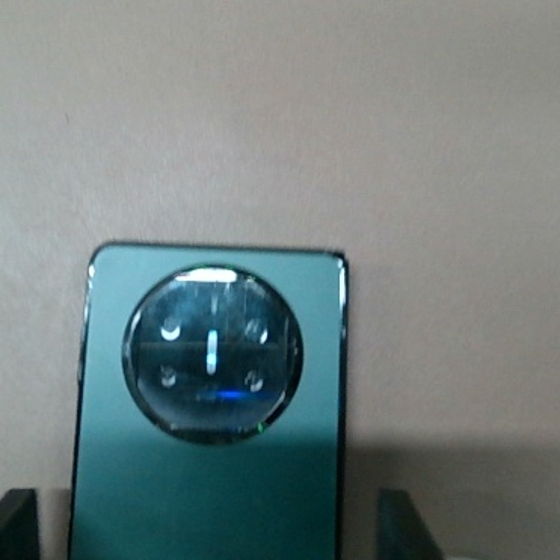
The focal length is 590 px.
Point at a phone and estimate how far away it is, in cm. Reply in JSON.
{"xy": [204, 529], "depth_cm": 14.9}
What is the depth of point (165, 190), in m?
0.174
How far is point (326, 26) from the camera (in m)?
0.181
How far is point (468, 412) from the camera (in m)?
0.165
